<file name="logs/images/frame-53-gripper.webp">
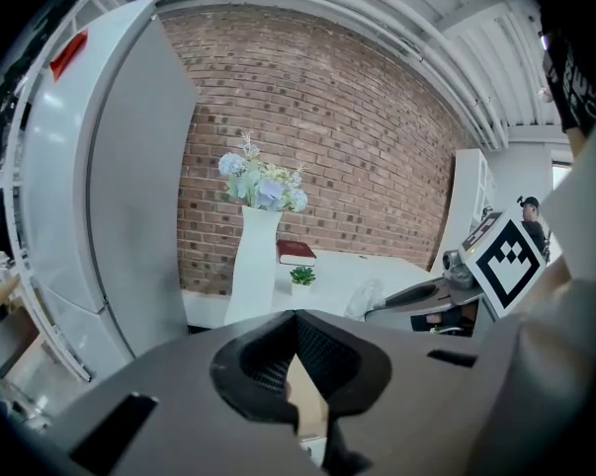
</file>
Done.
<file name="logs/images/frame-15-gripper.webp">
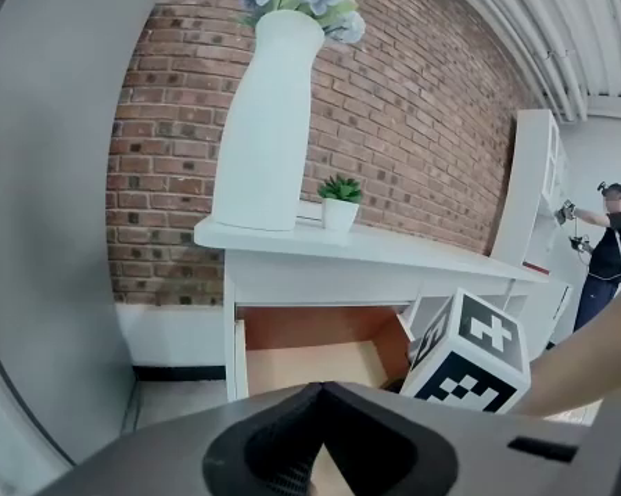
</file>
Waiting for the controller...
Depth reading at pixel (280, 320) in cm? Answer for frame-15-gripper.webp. 28.8 cm
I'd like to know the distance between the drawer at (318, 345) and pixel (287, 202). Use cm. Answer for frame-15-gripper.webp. 28.6 cm
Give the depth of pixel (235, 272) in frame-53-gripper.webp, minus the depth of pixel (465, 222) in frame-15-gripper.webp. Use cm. -89.1 cm
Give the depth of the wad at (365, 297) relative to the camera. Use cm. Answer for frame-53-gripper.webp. 17.1 cm
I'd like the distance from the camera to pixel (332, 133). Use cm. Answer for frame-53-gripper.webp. 76.9 cm
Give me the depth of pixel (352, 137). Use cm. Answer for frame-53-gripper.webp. 80.1 cm
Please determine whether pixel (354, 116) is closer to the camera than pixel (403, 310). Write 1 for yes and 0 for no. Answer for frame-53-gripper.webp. 0
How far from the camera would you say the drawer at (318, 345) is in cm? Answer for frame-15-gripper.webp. 37.4 cm
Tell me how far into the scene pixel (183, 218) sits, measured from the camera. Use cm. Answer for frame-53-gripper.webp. 70.5 cm
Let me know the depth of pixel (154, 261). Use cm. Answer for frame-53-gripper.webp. 47.0 cm
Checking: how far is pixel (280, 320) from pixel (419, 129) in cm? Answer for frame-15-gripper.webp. 108.3 cm
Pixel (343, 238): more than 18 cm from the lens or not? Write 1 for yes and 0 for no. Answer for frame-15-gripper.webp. 1
